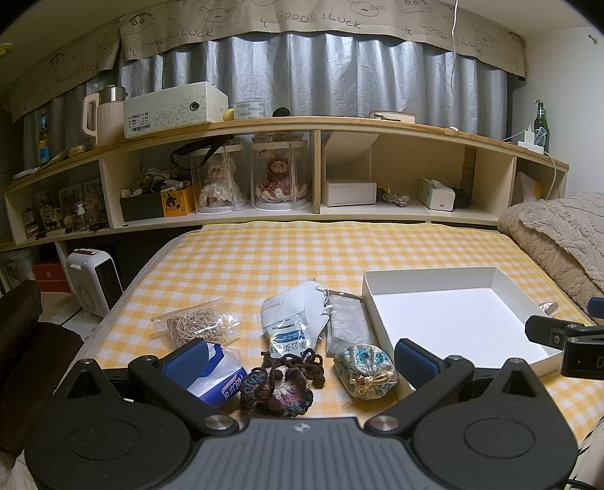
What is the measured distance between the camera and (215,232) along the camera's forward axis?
752 millimetres

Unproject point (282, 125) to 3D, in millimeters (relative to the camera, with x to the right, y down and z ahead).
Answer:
(-50, -408, 688)

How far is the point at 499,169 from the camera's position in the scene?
0.803 meters

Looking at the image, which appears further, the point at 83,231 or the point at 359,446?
the point at 83,231

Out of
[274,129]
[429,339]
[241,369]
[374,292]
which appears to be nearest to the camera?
[241,369]

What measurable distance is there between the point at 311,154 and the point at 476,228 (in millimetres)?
616

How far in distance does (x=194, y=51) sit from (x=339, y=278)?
1061 millimetres

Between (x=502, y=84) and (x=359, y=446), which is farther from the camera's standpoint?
(x=502, y=84)

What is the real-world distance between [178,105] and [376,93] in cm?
73.8

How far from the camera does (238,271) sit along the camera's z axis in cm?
57.8

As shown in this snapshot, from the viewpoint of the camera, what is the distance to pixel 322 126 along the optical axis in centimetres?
69.3

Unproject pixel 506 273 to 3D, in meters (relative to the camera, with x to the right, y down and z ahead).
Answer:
(0.524, -0.004, 0.580)

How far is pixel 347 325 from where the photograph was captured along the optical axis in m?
0.431

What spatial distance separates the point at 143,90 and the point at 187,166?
0.504 meters

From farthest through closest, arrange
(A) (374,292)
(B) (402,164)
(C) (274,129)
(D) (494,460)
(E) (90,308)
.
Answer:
(B) (402,164) → (E) (90,308) → (C) (274,129) → (A) (374,292) → (D) (494,460)

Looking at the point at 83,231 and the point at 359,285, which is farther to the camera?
the point at 83,231

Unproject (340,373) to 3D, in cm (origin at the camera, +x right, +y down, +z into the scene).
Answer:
(5.1, 12.9, 35.2)

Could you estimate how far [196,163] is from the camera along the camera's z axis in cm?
80.3

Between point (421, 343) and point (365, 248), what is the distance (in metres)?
0.329

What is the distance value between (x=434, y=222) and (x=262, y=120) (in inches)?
24.54

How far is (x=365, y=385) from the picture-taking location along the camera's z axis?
30.1 cm

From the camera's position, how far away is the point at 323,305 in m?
0.453

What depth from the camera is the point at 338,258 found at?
2.109 ft
